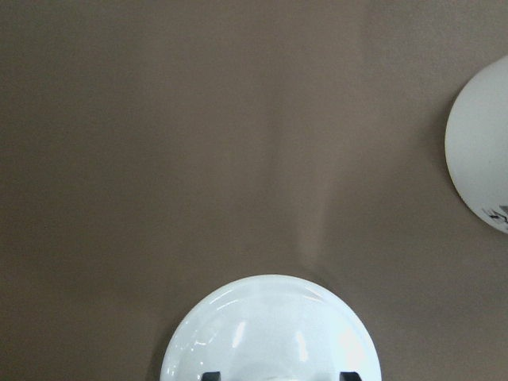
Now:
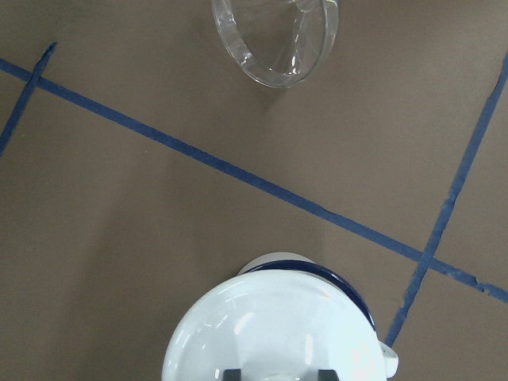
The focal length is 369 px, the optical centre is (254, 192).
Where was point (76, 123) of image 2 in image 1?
out of view
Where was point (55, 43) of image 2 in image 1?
out of view
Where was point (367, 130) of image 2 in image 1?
out of view
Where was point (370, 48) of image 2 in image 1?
out of view
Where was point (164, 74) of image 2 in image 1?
out of view
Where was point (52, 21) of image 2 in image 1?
out of view
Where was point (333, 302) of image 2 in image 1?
moved
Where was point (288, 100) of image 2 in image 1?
out of view
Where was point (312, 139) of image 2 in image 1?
out of view
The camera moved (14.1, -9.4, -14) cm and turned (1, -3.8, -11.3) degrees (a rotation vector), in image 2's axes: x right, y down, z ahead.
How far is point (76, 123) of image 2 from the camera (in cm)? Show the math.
In image 1: out of view, so can't triangulate
Estimated depth ≈ 33.7 cm
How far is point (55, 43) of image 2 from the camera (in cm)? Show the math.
In image 1: out of view, so can't triangulate
Estimated depth ≈ 34.0 cm
